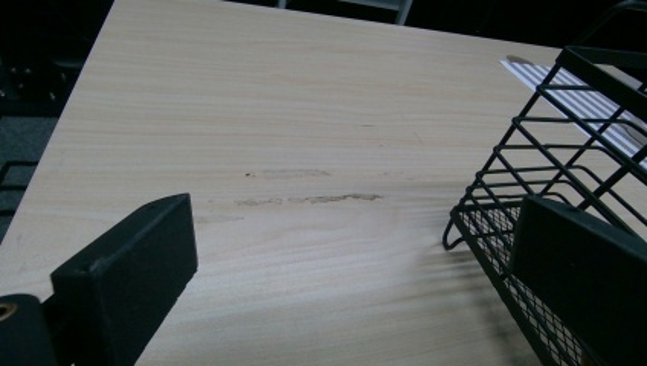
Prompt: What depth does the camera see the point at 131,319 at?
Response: Maybe 63 mm.

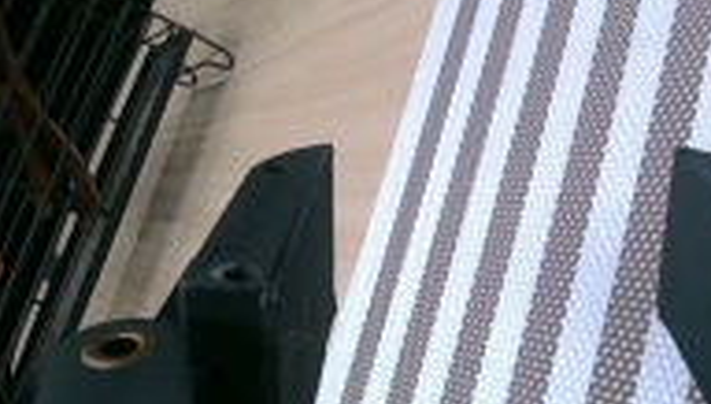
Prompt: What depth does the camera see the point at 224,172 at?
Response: Maybe 392 mm.

